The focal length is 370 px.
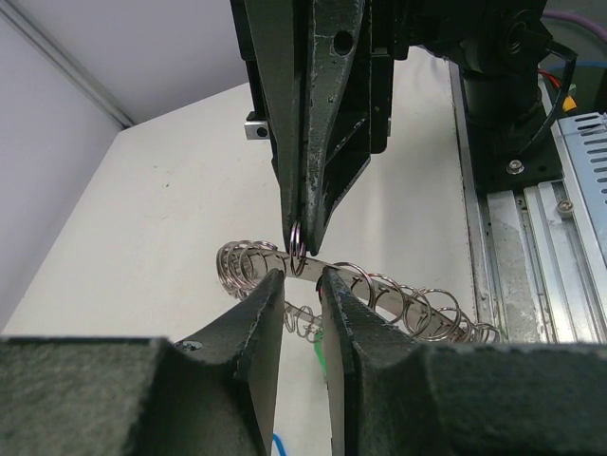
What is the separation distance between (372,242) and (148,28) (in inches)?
24.15

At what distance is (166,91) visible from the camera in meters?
0.799

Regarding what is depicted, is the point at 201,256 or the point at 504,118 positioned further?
the point at 201,256

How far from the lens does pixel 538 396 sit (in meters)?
0.031

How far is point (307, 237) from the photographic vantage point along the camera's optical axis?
140 millimetres

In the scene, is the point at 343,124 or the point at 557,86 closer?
the point at 343,124

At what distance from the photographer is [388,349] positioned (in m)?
0.072

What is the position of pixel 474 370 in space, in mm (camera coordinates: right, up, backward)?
(15, -12, -33)

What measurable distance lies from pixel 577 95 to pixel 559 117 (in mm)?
31

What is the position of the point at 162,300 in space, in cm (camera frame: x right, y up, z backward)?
(-17.4, -8.5, -45.7)

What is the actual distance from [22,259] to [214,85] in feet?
1.584

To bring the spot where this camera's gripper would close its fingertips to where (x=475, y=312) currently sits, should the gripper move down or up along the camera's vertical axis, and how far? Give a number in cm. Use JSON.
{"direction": "down", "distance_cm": 4.5}

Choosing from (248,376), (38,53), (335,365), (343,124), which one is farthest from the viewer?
(38,53)

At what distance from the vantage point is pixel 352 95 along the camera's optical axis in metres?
0.172

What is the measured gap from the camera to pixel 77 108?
0.781 m

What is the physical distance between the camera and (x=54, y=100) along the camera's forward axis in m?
0.739

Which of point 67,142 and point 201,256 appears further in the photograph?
point 67,142

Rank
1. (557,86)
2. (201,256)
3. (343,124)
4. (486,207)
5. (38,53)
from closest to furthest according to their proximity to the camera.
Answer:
(343,124), (486,207), (557,86), (201,256), (38,53)

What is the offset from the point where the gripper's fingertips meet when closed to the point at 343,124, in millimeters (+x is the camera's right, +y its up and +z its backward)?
(18, 67, -20)

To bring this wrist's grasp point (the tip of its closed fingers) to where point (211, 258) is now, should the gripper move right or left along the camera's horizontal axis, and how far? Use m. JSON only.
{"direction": "left", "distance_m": 0.115}

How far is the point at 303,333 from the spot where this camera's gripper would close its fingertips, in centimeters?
21.0

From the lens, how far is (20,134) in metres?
0.673

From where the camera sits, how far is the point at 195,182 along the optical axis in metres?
0.568

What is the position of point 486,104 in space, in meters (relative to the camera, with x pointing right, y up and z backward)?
(0.172, 0.119, -0.348)

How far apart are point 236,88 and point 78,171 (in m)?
0.377

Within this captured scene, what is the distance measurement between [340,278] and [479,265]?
22.4cm

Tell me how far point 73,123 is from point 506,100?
0.800m
